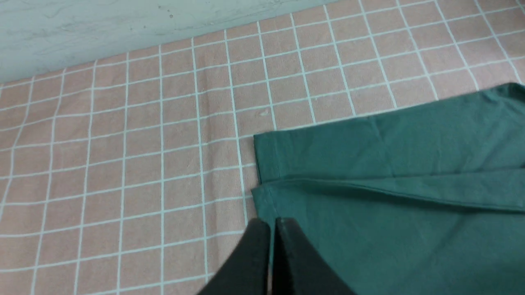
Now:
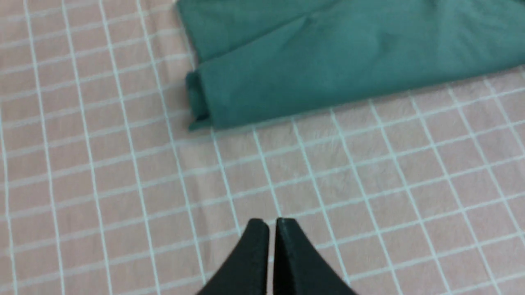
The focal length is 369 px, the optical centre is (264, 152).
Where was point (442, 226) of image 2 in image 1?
out of view
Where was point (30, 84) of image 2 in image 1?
[70, 224]
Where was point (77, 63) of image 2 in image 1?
[121, 205]
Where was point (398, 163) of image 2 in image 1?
out of view
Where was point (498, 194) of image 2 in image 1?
out of view
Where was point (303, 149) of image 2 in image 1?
out of view
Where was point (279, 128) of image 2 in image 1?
out of view
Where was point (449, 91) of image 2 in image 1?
out of view
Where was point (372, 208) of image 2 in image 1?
out of view
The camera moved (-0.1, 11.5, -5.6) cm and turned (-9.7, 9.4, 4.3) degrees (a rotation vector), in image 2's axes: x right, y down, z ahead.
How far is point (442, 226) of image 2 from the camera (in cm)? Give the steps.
Same point in image 1: out of view, so can't triangulate
Depth by eye ~ 39.3 cm
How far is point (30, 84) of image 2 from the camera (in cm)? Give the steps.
Same point in image 1: (70, 224)
Lens distortion: small
Without the rotation = (70, 224) rotated by (9.7, -9.4, -4.3) degrees = (-5, 183)
Parallax in y = 183 - 84 = 99 px
Pixels from centre = 183 - 152 = 31 px
Depth = (focal length * move down - pixels from centre * move ahead) / parallax = (369 * 11.5 - 31 * (-5.6)) / 99 = (4243.5 - (-173.6)) / 99 = 4417.1 / 99 = 44.6 cm
